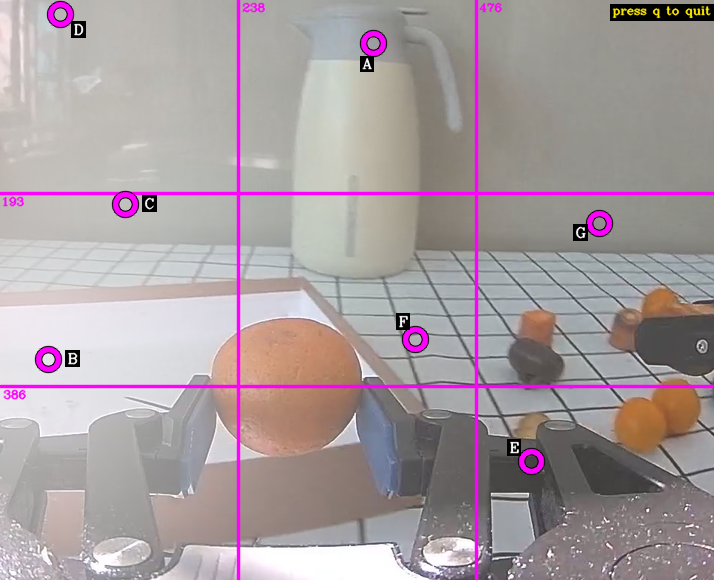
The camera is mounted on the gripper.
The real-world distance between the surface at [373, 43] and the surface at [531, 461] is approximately 484 mm.
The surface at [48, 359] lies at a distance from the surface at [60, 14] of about 484 mm.
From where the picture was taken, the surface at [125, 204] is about 662 mm away.
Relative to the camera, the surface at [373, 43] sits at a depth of 502 mm.
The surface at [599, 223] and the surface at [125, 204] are 620 mm apart.
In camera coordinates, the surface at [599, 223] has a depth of 707 mm.
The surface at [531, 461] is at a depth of 96 mm.
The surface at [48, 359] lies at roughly 350 mm from the camera.
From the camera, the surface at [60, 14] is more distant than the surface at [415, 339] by 136 mm.
